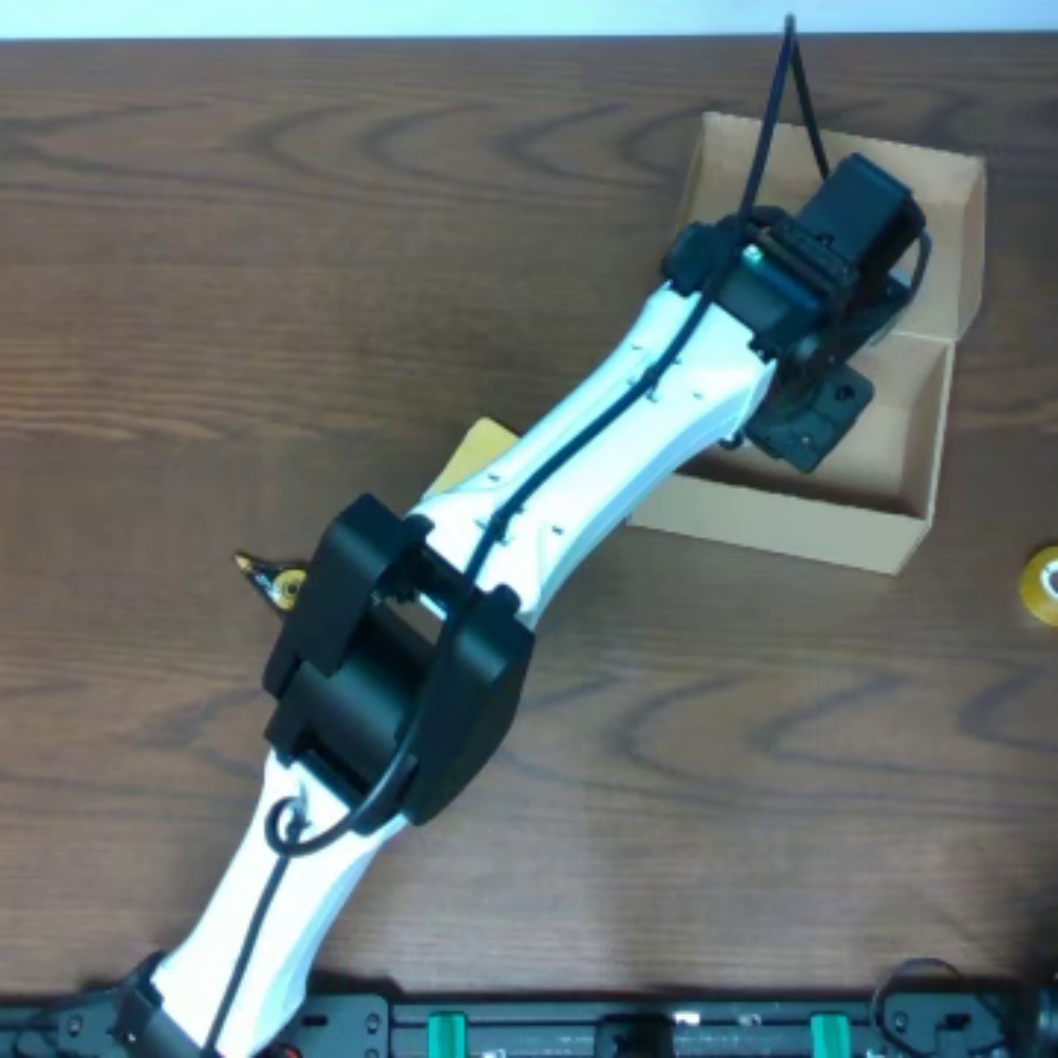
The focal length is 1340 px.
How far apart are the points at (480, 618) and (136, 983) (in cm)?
34.9
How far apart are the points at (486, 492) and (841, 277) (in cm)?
23.3
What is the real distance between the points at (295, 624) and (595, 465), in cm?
13.7
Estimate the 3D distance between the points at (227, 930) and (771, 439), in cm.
39.5
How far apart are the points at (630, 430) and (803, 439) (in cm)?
24.4
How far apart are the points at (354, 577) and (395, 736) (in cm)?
6.8
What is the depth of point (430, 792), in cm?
53.4
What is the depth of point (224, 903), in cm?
62.9
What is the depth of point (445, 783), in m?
0.541
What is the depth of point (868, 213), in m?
0.659
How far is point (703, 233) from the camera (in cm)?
62.6
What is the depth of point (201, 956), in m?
0.649
